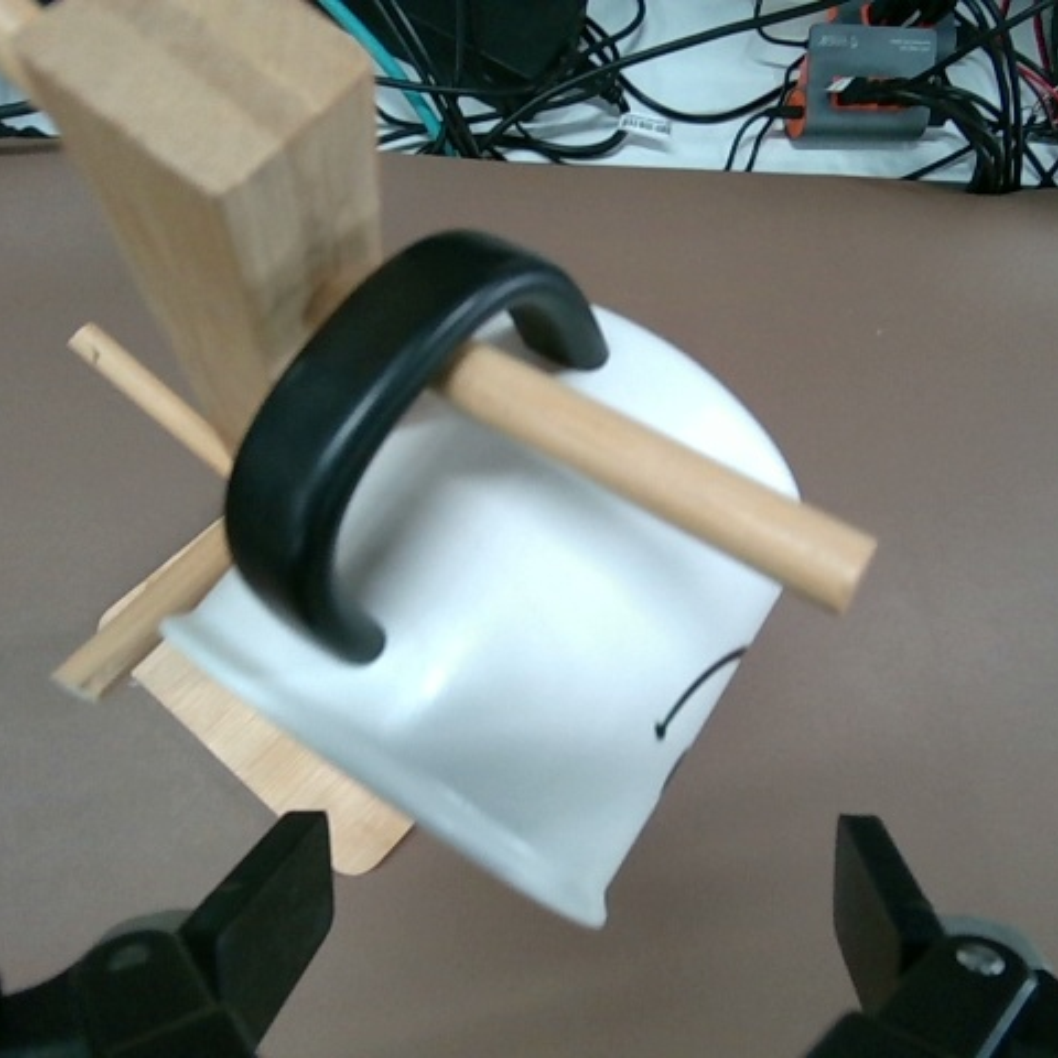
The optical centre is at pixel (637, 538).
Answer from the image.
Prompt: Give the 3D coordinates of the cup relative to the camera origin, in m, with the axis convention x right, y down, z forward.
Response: [-0.011, 0.015, 0.129]

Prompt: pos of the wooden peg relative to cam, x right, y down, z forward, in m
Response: [0.002, -0.007, 0.101]

